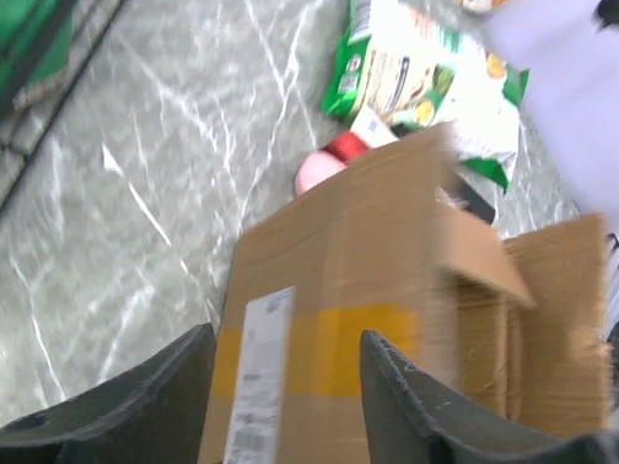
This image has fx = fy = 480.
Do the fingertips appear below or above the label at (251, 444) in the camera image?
above

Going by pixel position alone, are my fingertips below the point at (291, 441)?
no

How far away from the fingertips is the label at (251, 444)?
181 millimetres

